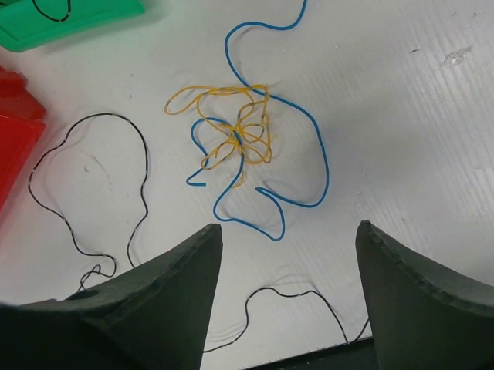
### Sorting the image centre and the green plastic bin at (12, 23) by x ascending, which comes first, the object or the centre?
the object

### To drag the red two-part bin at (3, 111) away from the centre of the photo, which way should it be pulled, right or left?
left

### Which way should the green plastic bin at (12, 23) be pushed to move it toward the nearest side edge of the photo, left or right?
left

